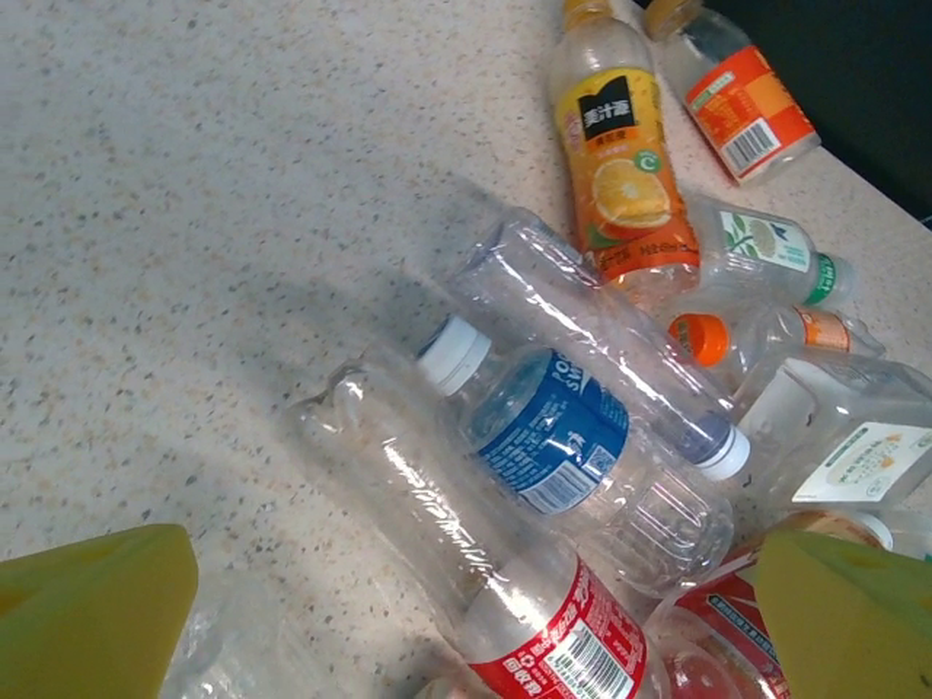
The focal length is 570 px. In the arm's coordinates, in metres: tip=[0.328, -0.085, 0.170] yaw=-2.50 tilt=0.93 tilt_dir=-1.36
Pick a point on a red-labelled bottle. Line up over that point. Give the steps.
Red-labelled bottle: pixel (561, 648)
Where the gripper would land: (283, 551)
Offset right in the image: about 0.088 m
Offset up in the image: about -0.032 m
Image right, in the arm's axes = (cos(yaw), sin(yaw)) = (cos(-2.50), sin(-2.50)) = (-0.801, -0.598)
Image up, in the arm's axes = (-sin(yaw), cos(yaw)) = (0.598, -0.801)
Move = offset right * image right + offset up * image up = 0.088 * (-0.801, -0.598) + (-0.032) * (0.598, -0.801) = (-0.090, -0.027) m
Goal = tip + move = (0.328, -0.085) + (-0.090, -0.027) = (0.238, -0.112) m
Length of the move = sqrt((-0.090)^2 + (-0.027)^2) = 0.094 m
Lined up before moving (within 0.02 m)? 0.094 >= 0.02, so no
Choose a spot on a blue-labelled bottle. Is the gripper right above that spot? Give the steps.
Blue-labelled bottle: pixel (554, 431)
Where the gripper would land: (283, 551)
Offset right in the image: about 0.088 m
Offset up in the image: about 0.046 m
Image right, in the arm's axes = (cos(yaw), sin(yaw)) = (cos(-2.50), sin(-2.50)) = (-0.801, -0.598)
Image up, in the arm's axes = (-sin(yaw), cos(yaw)) = (0.598, -0.801)
Move = offset right * image right + offset up * image up = 0.088 * (-0.801, -0.598) + 0.046 * (0.598, -0.801) = (-0.043, -0.089) m
Goal = tip + move = (0.328, -0.085) + (-0.043, -0.089) = (0.285, -0.174) m
Length of the move = sqrt((-0.043)^2 + (-0.089)^2) = 0.099 m
Lined up (within 0.02 m)? 0.099 >= 0.02, so no
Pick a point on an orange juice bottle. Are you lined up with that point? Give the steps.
Orange juice bottle: pixel (624, 175)
Where the gripper would land: (283, 551)
Offset right in the image: about 0.145 m
Offset up in the image: about 0.191 m
Image right, in the arm's axes = (cos(yaw), sin(yaw)) = (cos(-2.50), sin(-2.50)) = (-0.801, -0.598)
Image up, in the arm's axes = (-sin(yaw), cos(yaw)) = (0.598, -0.801)
Move = offset right * image right + offset up * image up = 0.145 * (-0.801, -0.598) + 0.191 * (0.598, -0.801) = (-0.002, -0.240) m
Goal = tip + move = (0.328, -0.085) + (-0.002, -0.240) = (0.326, -0.325) m
Length of the move = sqrt((-0.002)^2 + (-0.240)^2) = 0.240 m
Lined up (within 0.02 m)? 0.240 >= 0.02, so no
